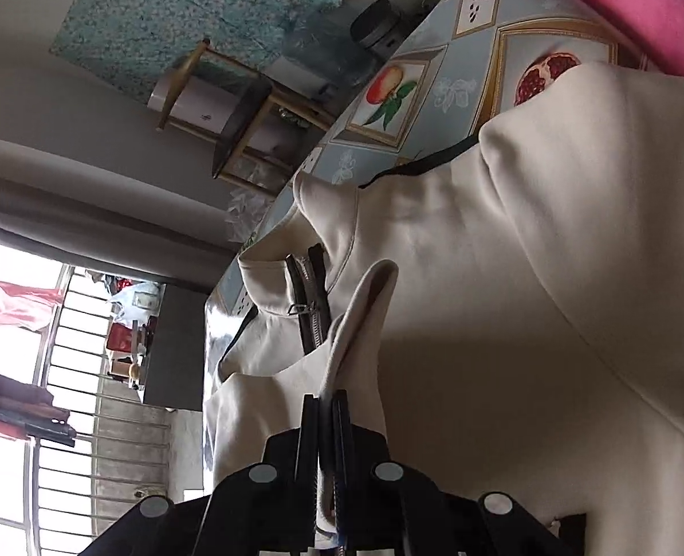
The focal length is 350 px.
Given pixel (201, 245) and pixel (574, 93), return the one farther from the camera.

pixel (201, 245)

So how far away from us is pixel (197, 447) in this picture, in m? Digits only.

1.70

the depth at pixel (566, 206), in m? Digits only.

0.14

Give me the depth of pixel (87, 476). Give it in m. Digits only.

1.70

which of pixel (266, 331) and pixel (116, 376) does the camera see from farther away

pixel (116, 376)

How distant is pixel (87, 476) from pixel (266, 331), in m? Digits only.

2.52

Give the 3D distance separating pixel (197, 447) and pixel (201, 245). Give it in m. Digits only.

1.13

